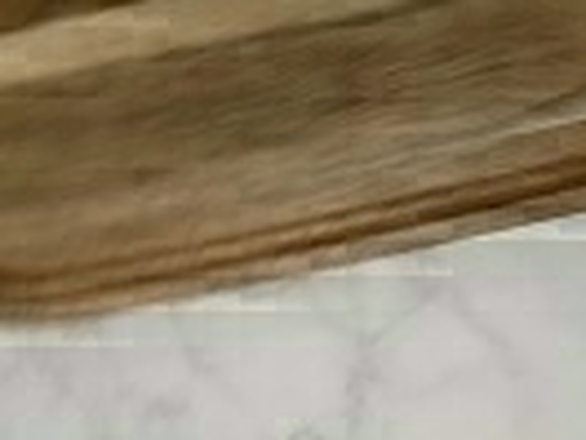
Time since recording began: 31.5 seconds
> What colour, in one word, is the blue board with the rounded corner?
Brown
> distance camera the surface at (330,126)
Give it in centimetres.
40.1 centimeters or so.
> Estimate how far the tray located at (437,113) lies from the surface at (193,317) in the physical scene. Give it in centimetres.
Best guess: 9.6 centimeters.
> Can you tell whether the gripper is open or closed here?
No, the gripper isn't visible
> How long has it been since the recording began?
31.5 seconds
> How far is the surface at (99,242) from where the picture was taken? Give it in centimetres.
40.3 centimeters or so.
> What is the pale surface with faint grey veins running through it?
A marble-look surface
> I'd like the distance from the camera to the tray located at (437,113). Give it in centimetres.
40.1 centimeters or so.
